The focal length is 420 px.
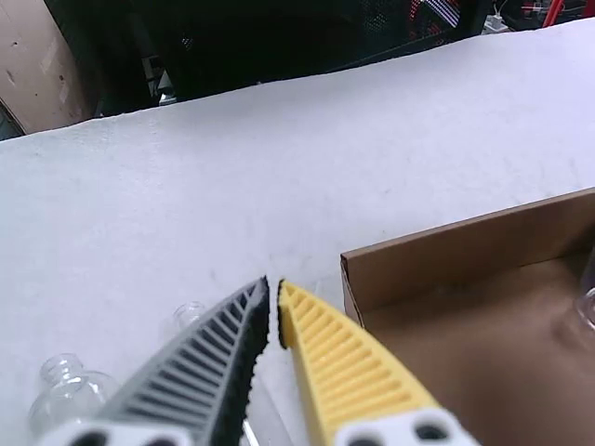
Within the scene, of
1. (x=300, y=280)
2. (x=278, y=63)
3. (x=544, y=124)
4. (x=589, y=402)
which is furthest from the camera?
(x=278, y=63)

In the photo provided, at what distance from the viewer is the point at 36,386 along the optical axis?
0.226 m

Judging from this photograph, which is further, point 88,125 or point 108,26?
point 108,26

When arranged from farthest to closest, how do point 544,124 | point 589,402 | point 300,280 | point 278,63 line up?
1. point 278,63
2. point 544,124
3. point 300,280
4. point 589,402

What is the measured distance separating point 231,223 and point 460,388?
17.6 centimetres

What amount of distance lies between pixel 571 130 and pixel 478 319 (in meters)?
0.211

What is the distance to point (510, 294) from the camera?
0.768 feet

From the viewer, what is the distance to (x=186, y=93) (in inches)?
18.76

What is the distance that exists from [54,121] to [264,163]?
0.517 meters

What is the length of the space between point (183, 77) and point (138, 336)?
12.63 inches

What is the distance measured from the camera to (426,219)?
28.5cm

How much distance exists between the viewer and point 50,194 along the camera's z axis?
0.340 metres

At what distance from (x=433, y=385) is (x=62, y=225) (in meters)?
0.274

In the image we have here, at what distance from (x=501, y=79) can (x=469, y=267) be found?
0.257 m

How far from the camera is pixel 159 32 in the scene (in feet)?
1.397

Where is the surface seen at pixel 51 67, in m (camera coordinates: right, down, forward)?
(-0.396, -0.254, 0.682)

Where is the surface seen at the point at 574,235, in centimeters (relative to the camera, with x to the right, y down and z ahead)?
(15.2, 0.6, 23.0)

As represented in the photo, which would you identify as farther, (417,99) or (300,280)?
(417,99)

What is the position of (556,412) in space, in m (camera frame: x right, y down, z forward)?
(0.118, 0.085, 0.190)

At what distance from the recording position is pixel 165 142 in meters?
0.377

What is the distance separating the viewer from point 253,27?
1.529ft

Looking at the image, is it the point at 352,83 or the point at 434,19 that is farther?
the point at 434,19

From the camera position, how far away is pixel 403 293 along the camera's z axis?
23.0 centimetres
